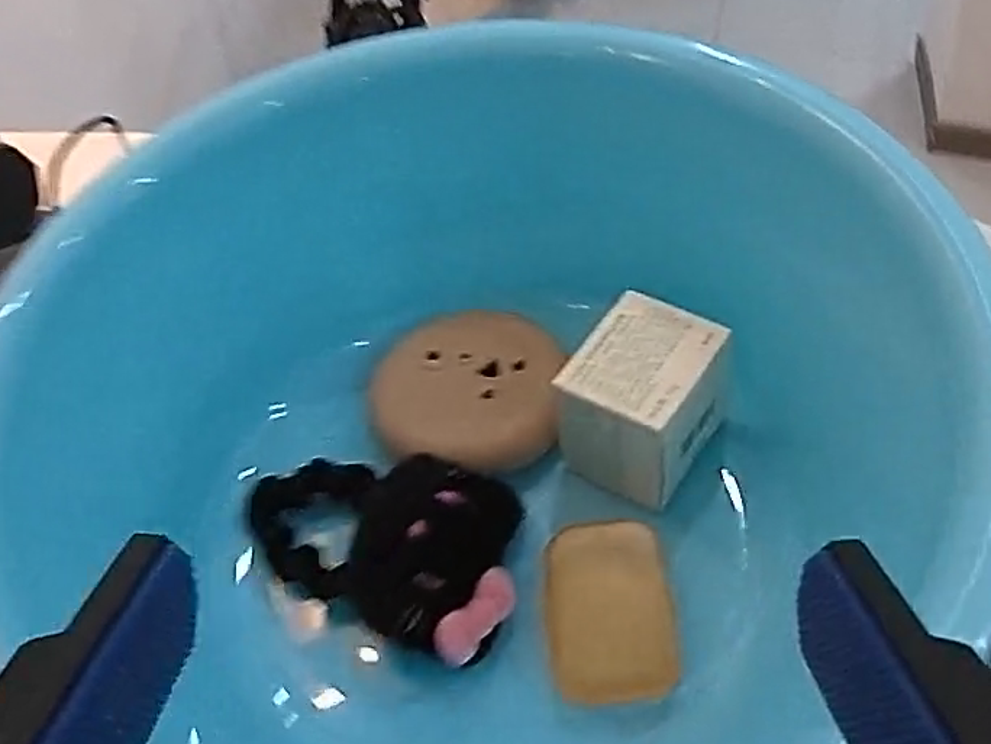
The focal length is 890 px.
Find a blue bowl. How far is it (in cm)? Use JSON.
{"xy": [929, 264], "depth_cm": 22.6}
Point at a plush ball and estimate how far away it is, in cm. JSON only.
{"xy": [400, 540], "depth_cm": 27.2}
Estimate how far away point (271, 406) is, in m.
0.35
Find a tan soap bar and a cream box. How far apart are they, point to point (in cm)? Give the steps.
Tan soap bar: at (610, 612), depth ≈ 27.1 cm
Cream box: at (646, 398), depth ≈ 28.2 cm
Gap in the image plane ≈ 6.9 cm
Depth gap = 28.2 - 27.1 = 1.1 cm
Distance = √(gap in the image plane² + depth gap²) = √(6.9² + 1.1²) = 7.0 cm
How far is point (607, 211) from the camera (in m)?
0.34
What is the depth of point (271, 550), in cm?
30.5
